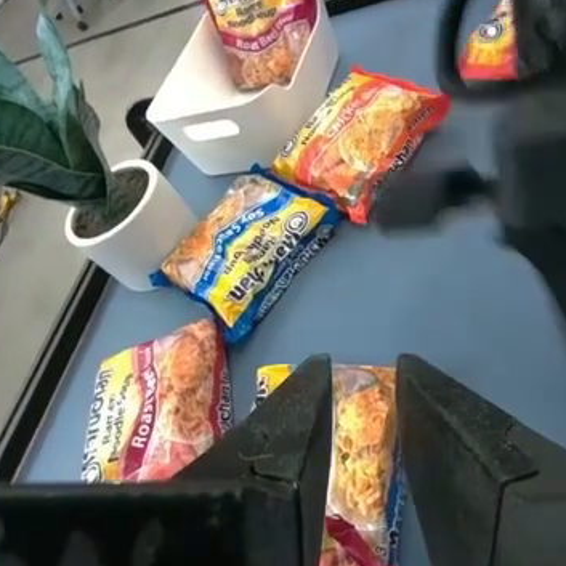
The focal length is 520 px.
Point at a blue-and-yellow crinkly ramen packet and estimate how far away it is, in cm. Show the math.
Position in the image: (236, 262)
Endpoints: (203, 301), (294, 193)
Apparent span = √((294 - 203)² + (301 - 193)²) = 141 px
Physical span ≈ 11.3 cm
Depth = focal length × physical span / apparent span = 520 × 11.3 / 141 = 41.7 cm
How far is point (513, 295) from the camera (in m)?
0.32
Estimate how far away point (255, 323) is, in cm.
39.3
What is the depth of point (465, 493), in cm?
6.6
